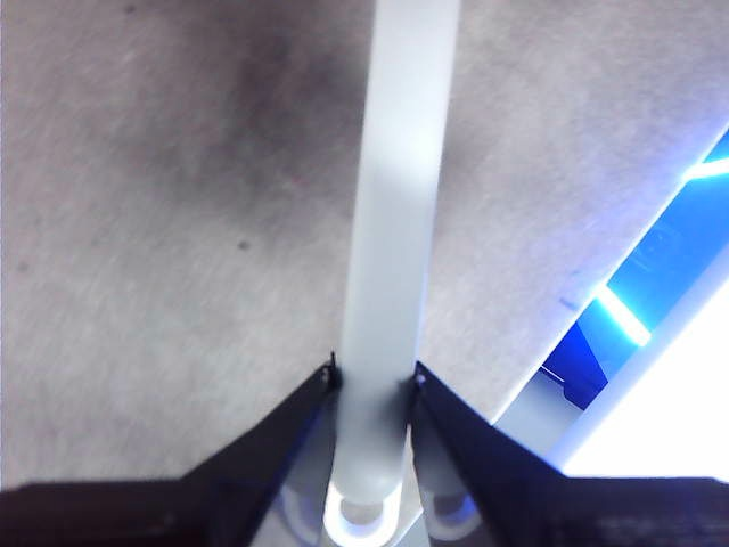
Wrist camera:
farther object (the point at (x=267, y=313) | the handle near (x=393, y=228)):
The point at (x=267, y=313)
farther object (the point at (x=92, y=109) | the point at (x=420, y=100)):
The point at (x=92, y=109)
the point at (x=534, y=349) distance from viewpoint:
24cm
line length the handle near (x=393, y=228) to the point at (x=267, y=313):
16cm
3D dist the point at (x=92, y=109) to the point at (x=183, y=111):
5cm
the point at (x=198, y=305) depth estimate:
26cm
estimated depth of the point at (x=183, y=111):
25cm
